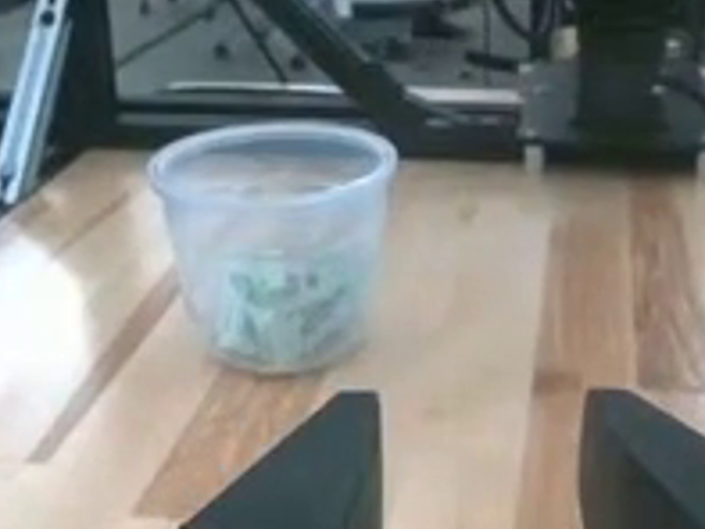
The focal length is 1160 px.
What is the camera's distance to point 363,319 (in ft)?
1.693

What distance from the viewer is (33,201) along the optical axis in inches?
28.17

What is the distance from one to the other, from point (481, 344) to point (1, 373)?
21.1 cm

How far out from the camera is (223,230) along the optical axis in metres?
0.470

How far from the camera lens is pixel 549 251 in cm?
61.8

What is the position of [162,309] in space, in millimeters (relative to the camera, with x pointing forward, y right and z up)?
(567, -92, -21)

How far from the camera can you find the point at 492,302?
0.564 metres

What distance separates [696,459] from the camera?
3.52 inches

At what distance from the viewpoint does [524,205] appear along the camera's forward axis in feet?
2.237

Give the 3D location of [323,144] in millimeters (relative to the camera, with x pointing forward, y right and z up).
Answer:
(539, -13, 56)

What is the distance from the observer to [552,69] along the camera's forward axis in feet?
2.621

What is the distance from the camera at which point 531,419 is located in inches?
18.17

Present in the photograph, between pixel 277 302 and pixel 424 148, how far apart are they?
0.304 metres

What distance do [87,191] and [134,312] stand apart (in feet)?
0.633

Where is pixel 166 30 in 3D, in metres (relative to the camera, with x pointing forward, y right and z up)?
(0.804, -0.129, 0.163)
